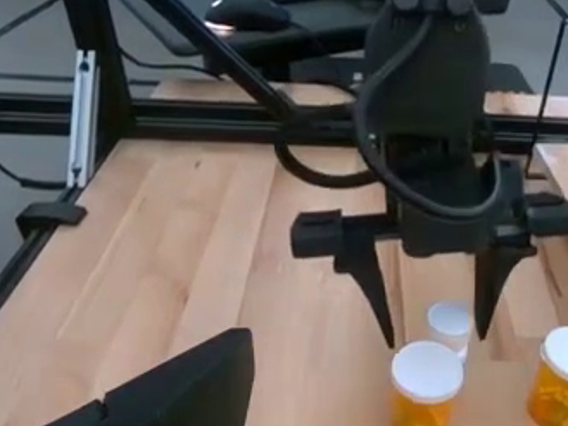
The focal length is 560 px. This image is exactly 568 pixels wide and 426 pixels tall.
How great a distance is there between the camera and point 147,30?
0.822 meters

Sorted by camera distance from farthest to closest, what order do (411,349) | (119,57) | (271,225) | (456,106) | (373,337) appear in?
(119,57)
(271,225)
(373,337)
(411,349)
(456,106)

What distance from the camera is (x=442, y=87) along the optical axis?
0.861ft

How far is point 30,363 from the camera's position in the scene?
0.453 metres

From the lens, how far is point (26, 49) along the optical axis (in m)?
3.246

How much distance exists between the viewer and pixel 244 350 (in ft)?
0.329

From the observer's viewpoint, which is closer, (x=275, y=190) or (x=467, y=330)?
(x=467, y=330)

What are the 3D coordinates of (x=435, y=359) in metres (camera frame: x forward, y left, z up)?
(0.343, -0.097, -0.093)

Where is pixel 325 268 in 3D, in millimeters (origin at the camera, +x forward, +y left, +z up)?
(523, -40, -52)

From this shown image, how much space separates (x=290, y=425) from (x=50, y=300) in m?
0.242

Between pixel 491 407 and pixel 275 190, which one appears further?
pixel 275 190

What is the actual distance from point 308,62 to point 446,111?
2.186 feet

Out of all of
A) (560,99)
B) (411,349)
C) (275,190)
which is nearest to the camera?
(411,349)

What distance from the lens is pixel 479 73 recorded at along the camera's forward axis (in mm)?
258

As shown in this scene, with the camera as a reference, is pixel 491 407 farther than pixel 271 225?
No

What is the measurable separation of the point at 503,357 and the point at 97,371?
1.023 ft

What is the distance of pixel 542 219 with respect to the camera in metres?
0.331

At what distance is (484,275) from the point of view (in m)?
0.360

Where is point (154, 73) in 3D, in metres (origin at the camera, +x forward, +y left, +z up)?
(0.860, 0.178, 0.197)

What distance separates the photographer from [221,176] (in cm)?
65.6

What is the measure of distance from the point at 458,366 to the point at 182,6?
1.616 feet

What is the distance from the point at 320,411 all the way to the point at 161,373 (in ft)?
1.096

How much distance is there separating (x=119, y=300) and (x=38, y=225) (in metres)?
0.149
